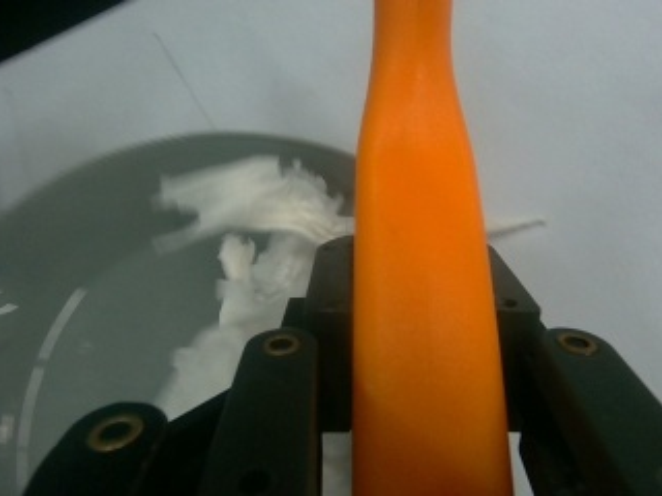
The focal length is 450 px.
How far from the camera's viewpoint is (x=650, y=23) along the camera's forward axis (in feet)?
0.609

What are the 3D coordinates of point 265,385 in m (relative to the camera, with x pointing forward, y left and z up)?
(0.064, 0.009, -0.019)

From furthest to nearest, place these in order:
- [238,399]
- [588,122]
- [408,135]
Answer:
[588,122] → [408,135] → [238,399]

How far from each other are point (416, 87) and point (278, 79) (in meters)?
0.157

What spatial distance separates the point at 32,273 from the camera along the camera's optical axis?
0.183m

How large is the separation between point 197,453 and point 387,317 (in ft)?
0.114

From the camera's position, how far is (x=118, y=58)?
0.270 m

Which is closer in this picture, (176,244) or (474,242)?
(474,242)

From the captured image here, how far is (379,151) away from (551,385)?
50 mm

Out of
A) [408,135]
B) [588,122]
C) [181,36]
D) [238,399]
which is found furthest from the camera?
[181,36]

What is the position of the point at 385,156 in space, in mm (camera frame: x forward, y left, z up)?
(84, -10, 17)

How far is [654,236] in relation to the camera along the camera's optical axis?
144 mm

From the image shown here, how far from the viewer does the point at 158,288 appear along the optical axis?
0.604 feet

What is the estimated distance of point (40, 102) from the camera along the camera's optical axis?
267mm

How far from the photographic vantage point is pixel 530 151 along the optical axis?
6.74 inches

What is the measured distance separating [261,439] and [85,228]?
165 millimetres

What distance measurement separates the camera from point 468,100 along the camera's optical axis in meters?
0.190

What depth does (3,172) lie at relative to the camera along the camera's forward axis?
244 mm

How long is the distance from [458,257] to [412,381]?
0.022 meters

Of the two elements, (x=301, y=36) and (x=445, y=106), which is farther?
(x=301, y=36)

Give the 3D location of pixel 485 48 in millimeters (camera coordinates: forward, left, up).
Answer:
(203, -71, 92)

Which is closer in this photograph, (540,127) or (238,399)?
(238,399)
